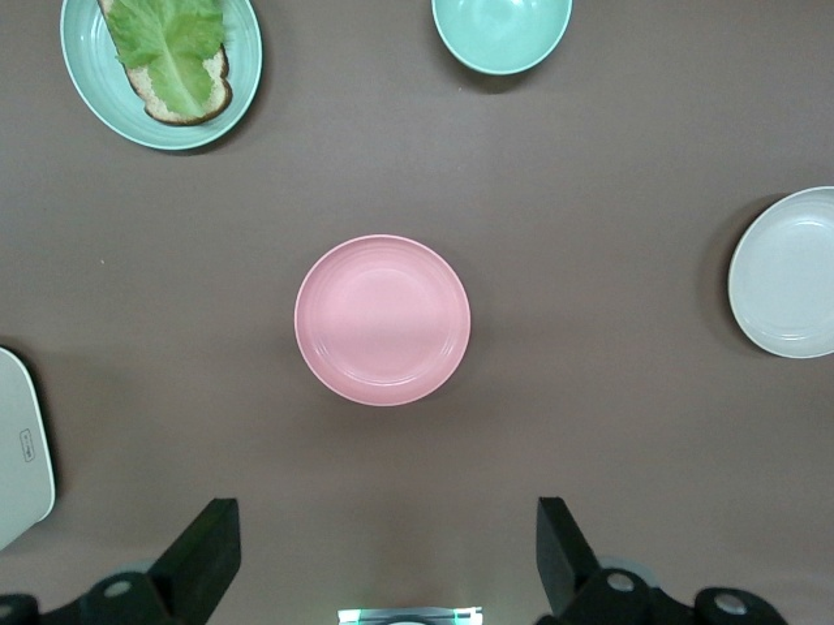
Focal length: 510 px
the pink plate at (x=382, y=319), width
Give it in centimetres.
approx. 19.7 cm
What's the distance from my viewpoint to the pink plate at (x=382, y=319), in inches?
approx. 23.4 in
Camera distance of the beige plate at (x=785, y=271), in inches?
approx. 22.8 in
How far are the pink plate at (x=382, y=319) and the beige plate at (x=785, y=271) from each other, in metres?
approx. 0.470 m
